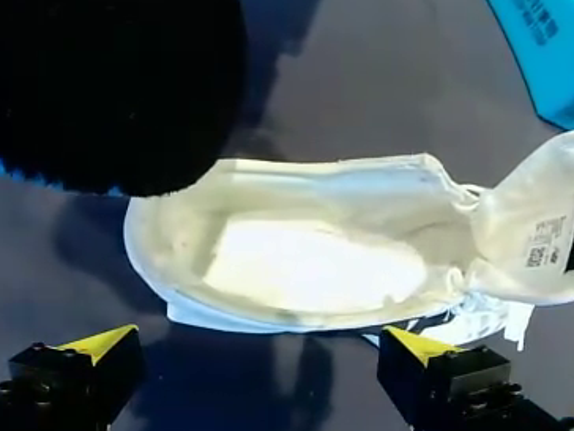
Question: Could you estimate how far the shoe located at <311, 248> is from the camera? Use a full sentence.
Answer: The distance from the camera to the shoe located at <311, 248> is 21.1 cm.

Question: State how much farther from the camera the spot at pixel <401, 103> is than the spot at pixel <324, 270>. Use a full sentence.
Answer: The depth of the spot at pixel <401, 103> exceeds that of the spot at pixel <324, 270> by 6.6 cm.

Question: Any idea how far the spot at pixel <350, 365> is from the shoe located at <311, 248>? Use a full sentence.
Answer: Measured in 3D, the distance from the spot at pixel <350, 365> to the shoe located at <311, 248> is 8.7 cm.

Question: How far is the spot at pixel <324, 270> located from the spot at pixel <481, 183>? Use a full sentence.
Answer: Measured in 3D, the distance from the spot at pixel <324, 270> to the spot at pixel <481, 183> is 17.9 cm.

Question: Compute the depth of the spot at pixel <516, 87> in camera coordinates. Use a full sentence.
Answer: Looking through the camera, the spot at pixel <516, 87> is about 32.3 cm away.

Question: Using depth, how far is the spot at pixel <401, 103> from the spot at pixel <281, 362>? Use a full sentence.
Answer: Measured point to point, the spot at pixel <401, 103> and the spot at pixel <281, 362> are 23.6 cm apart.

Question: depth from camera for the spot at pixel <336, 256>
Use a full sentence.
Answer: The estimated depth of the spot at pixel <336, 256> from the camera is 21.3 cm.

Question: hey which is further back, the spot at pixel <350, 365> or the spot at pixel <481, 183>
Use a full sentence.
Answer: Of the spot at pixel <350, 365> and the spot at pixel <481, 183>, the camera is farther from the spot at pixel <481, 183>.

